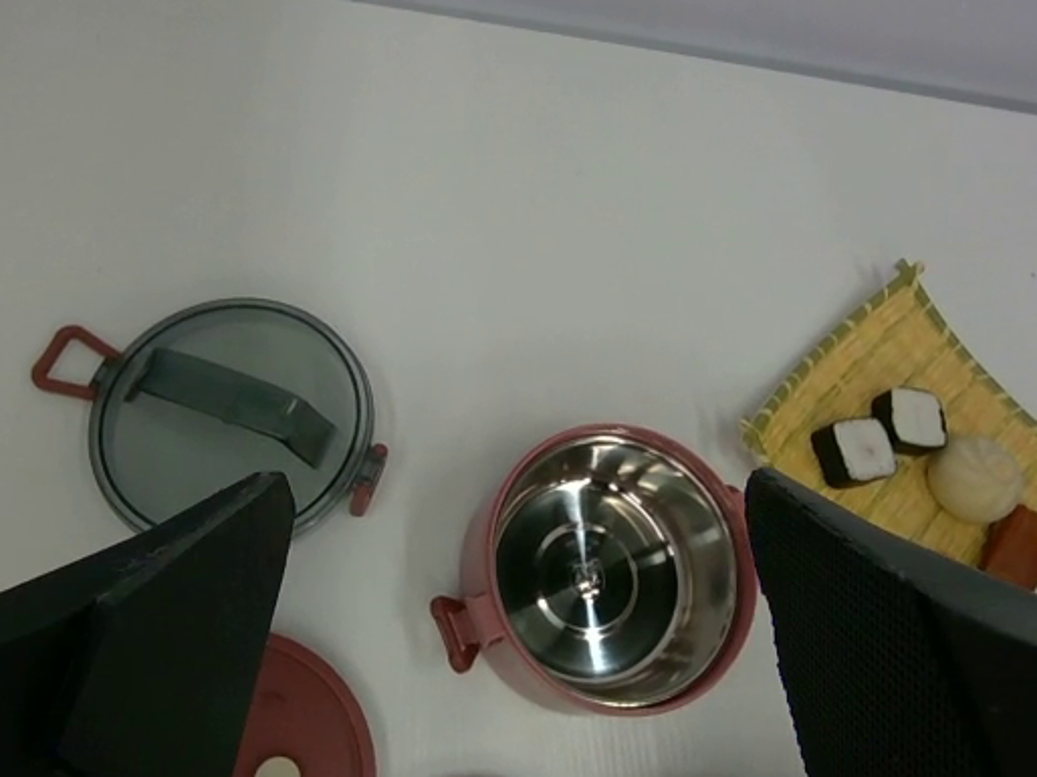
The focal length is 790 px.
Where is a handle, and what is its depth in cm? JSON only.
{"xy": [467, 620], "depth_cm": 39.5}
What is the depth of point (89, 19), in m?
0.50
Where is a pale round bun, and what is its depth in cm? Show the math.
Pixel: (973, 477)
Edges: (944, 448), (1007, 511)
Apparent size = √((1007 - 944)² + (511 - 448)²) = 89 px
Real size ≈ 5.4 cm
Distance = focal length × real size / apparent size = 790 × 5.4 / 89 = 47.9 cm
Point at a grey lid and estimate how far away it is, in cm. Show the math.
Pixel: (235, 388)
Edges: (93, 411), (372, 418)
Apparent size = √((372 - 93)² + (418 - 411)²) = 279 px
Real size ≈ 14.1 cm
Distance = focal length × real size / apparent size = 790 × 14.1 / 279 = 39.9 cm
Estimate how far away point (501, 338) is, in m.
0.49
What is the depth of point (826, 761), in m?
0.11
